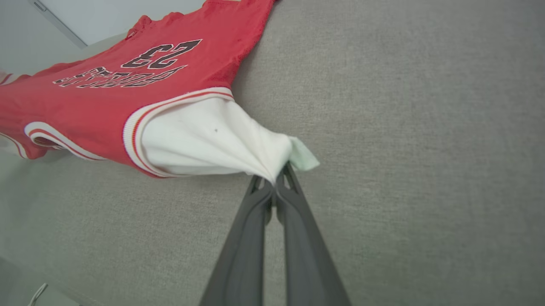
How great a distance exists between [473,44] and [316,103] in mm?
157

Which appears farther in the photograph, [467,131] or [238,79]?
[238,79]

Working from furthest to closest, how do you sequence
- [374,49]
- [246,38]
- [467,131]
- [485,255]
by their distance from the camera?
[246,38], [374,49], [467,131], [485,255]

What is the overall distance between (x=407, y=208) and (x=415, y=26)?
0.645 ft

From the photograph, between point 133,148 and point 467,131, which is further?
point 467,131

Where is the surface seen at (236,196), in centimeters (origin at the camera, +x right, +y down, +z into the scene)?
(-2.9, 3.8, 17.3)

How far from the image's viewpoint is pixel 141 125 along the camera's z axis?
120mm

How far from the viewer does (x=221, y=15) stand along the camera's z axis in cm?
33.0

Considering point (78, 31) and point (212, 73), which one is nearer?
point (212, 73)

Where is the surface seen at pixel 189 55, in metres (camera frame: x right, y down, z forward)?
(-0.107, -0.123, 0.265)

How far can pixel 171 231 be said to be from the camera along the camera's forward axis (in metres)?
0.18

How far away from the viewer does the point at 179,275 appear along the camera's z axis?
16.1cm

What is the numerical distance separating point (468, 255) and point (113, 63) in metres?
0.45

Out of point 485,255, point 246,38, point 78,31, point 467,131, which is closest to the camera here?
point 485,255

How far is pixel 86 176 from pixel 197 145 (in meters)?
0.22

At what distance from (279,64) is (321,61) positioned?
45 millimetres

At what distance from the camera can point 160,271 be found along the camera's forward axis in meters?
0.17

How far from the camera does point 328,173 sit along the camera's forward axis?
159 mm

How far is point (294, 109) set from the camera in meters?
0.19

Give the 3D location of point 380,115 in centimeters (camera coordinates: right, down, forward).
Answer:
(9.0, -2.9, 16.9)

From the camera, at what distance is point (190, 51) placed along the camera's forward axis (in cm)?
27.4

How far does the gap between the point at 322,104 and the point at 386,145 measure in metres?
0.07

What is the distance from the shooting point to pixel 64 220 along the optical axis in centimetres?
21.9
